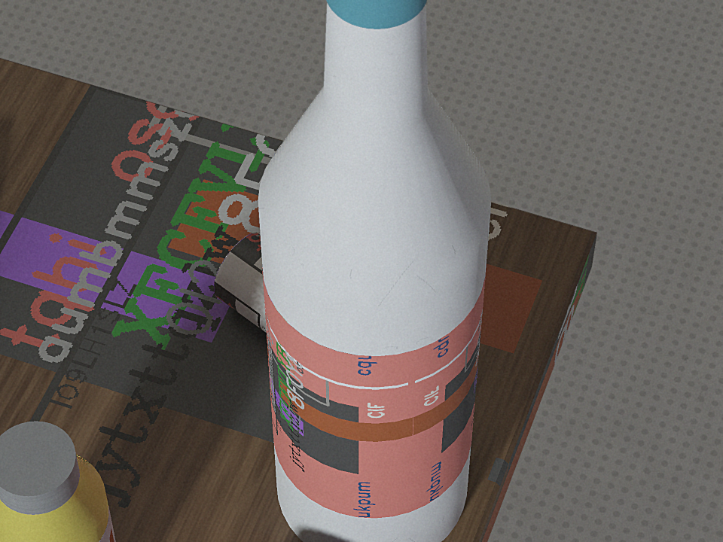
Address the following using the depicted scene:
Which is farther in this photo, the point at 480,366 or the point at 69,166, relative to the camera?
the point at 69,166

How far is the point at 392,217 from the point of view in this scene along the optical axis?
2.116ft

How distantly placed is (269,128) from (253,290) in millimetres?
878

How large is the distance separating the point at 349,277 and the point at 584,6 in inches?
46.55

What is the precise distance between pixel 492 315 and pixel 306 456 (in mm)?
151

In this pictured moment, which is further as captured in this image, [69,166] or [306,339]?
[69,166]

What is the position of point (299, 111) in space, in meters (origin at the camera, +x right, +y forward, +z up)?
(-0.052, 1.731, 0.133)

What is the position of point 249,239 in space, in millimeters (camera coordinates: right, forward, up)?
(-46, 862, 13)

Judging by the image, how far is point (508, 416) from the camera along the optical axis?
2.789 feet

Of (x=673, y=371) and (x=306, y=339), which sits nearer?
(x=306, y=339)

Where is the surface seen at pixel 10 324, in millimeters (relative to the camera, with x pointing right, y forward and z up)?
(-147, 876, -22)

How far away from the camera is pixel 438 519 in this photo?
31.41 inches

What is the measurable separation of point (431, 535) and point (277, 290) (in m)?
0.16

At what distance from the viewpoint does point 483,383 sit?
859 mm

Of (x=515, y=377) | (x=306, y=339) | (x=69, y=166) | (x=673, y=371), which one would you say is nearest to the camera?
(x=306, y=339)

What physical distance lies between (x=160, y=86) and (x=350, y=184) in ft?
3.70

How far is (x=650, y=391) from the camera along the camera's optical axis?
61.90 inches

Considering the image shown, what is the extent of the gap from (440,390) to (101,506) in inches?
5.10

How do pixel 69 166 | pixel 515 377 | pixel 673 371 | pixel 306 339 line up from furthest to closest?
1. pixel 673 371
2. pixel 69 166
3. pixel 515 377
4. pixel 306 339

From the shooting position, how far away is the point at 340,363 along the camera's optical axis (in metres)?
0.69

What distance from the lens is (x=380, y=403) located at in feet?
2.34

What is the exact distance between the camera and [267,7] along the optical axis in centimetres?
179.9

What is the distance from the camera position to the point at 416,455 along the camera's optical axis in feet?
2.45
